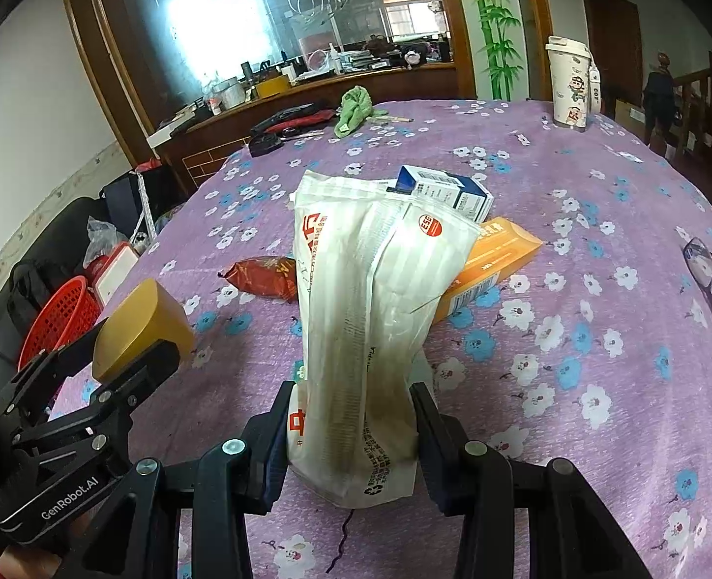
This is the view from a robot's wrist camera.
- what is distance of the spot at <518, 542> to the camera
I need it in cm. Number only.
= 8.8
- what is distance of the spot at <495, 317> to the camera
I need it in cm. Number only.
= 18.0
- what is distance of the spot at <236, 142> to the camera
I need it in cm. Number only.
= 91.4
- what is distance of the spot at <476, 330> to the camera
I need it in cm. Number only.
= 17.7
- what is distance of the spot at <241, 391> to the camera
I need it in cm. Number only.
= 18.4
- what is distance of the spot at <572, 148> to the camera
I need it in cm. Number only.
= 33.3
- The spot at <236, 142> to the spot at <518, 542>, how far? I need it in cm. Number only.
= 115.7
